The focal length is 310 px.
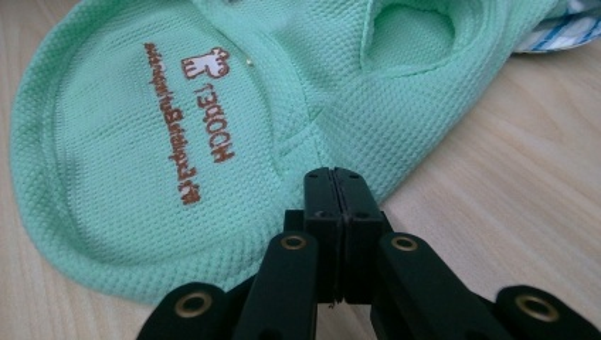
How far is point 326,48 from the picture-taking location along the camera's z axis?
12.0 centimetres

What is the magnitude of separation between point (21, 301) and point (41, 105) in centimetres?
8.3

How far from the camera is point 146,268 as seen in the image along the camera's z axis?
91 millimetres

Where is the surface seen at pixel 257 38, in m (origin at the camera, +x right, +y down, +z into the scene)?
(-0.020, -0.063, 0.146)

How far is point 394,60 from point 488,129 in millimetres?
47

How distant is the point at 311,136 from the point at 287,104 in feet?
0.058

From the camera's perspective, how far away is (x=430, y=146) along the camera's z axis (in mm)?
99

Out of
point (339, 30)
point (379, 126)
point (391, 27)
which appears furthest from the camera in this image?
point (391, 27)

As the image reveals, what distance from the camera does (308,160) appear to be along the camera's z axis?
103mm

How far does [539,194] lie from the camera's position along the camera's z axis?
0.363 feet

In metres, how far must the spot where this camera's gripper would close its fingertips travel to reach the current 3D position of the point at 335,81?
0.042

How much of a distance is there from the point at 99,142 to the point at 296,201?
0.290 feet

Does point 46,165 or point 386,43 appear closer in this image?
point 46,165

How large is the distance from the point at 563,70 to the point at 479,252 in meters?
0.095

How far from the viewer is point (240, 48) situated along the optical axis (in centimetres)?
14.6

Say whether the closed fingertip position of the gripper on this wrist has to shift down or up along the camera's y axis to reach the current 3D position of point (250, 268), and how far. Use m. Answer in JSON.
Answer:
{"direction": "down", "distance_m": 0.021}

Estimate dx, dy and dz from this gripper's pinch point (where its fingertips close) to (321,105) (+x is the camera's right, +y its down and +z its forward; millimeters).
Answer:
(-1, -32, 2)

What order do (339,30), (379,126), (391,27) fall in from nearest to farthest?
(379,126), (339,30), (391,27)

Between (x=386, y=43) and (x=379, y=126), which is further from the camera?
(x=386, y=43)

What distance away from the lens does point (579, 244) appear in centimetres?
10.2

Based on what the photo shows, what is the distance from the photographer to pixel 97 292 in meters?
0.100

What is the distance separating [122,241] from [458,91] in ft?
0.397

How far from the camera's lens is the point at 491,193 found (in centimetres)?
11.2

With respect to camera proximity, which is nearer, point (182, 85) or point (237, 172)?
point (237, 172)

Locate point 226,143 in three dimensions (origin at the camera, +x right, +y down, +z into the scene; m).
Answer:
(-0.027, -0.010, 0.115)

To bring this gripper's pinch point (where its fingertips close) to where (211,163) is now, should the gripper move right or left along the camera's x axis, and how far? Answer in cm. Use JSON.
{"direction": "left", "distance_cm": 4.0}

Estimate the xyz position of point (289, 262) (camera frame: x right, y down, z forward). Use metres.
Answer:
(-0.002, 0.019, 0.064)
